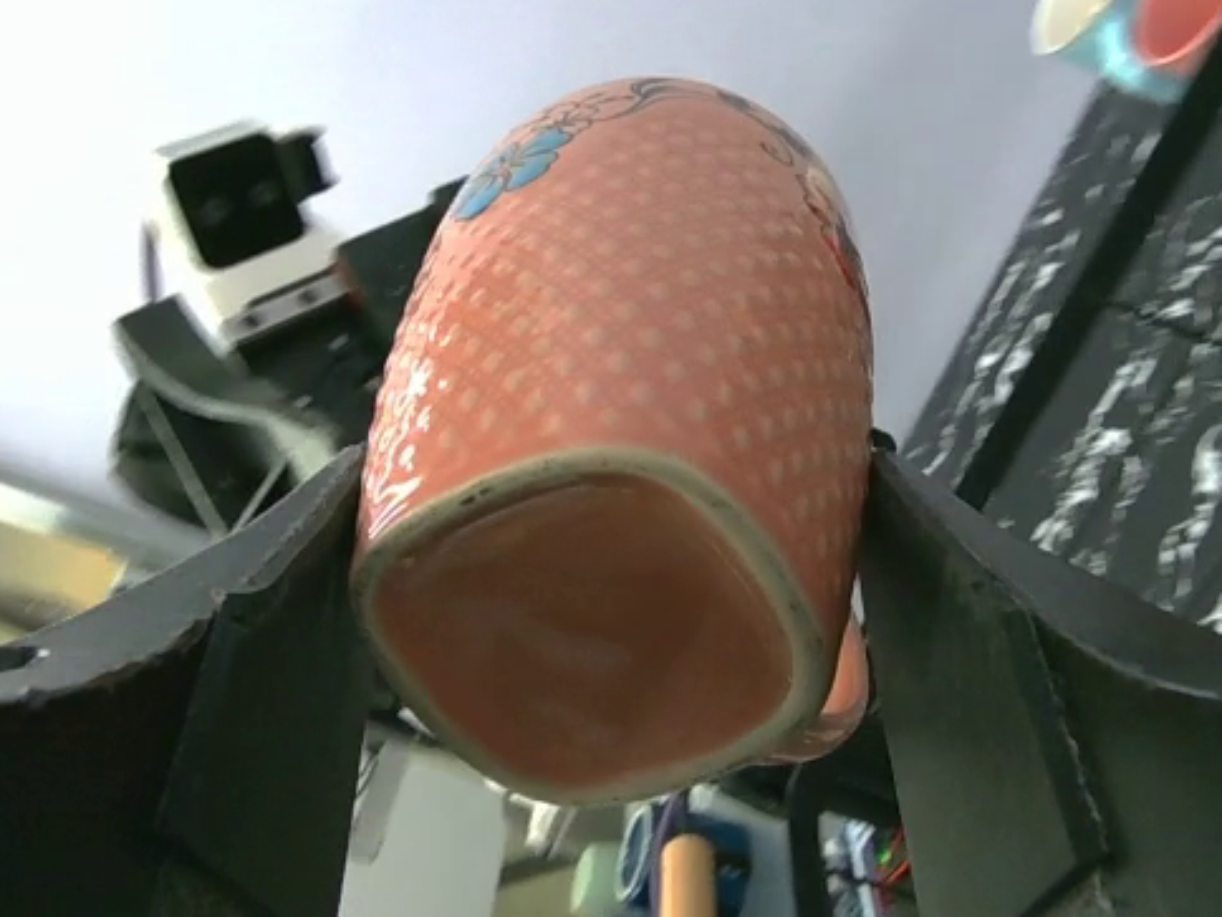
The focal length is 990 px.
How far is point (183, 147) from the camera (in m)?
0.328
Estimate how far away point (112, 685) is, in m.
0.063
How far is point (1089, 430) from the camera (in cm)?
55.8
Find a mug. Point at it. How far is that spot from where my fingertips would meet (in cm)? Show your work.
Where the fingertips would meet: at (629, 465), depth ≈ 14.9 cm
Mug: at (627, 405), depth ≈ 10.4 cm
Ahead = object depth - fingertip depth = 10.4 - 14.9 = -4.5 cm
Right of the fingertips ≈ 0.0 cm
Down from the fingertips ≈ -1.2 cm
Straight-line distance = √(ahead² + right² + down²) = √((-4.5)² + 0.0² + (-1.2)²) = 4.7 cm
